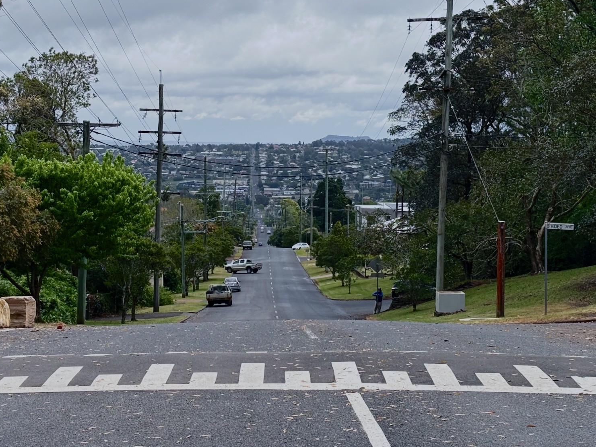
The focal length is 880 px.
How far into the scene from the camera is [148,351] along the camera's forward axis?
547 inches

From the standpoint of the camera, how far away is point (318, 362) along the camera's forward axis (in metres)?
12.3

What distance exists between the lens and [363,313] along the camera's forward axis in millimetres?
51168

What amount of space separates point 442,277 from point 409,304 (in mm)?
12177

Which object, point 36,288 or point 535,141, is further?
point 535,141

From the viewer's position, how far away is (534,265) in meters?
46.9

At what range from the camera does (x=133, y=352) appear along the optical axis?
13.7 m

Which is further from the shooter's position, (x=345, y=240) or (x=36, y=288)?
(x=345, y=240)

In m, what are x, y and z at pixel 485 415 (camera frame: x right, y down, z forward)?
(1.97, 2.02, 9.28)

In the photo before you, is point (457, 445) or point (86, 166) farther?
point (86, 166)

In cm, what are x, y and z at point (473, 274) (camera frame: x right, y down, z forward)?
(1083, 314, 5477)

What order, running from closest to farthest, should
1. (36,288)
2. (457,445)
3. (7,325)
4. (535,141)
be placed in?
(457,445) < (7,325) < (36,288) < (535,141)

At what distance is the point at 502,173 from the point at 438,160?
12.9m

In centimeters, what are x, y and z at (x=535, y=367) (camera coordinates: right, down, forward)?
(322, 196, 1201)

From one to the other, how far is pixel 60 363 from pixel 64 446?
459 centimetres

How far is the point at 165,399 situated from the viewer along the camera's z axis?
10.00 metres

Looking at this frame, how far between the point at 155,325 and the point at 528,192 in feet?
79.6

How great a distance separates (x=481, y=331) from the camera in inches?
711

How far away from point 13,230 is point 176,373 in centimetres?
1735

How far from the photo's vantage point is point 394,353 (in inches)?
520

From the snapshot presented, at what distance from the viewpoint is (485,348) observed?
14362 millimetres

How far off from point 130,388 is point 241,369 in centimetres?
176

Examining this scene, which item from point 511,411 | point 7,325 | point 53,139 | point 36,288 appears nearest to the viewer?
point 511,411
